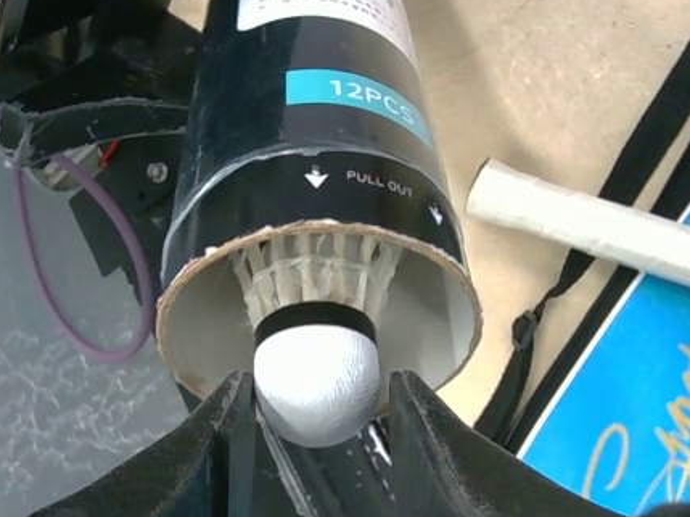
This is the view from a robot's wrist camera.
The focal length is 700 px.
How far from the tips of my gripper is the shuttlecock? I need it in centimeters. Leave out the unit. 1.9
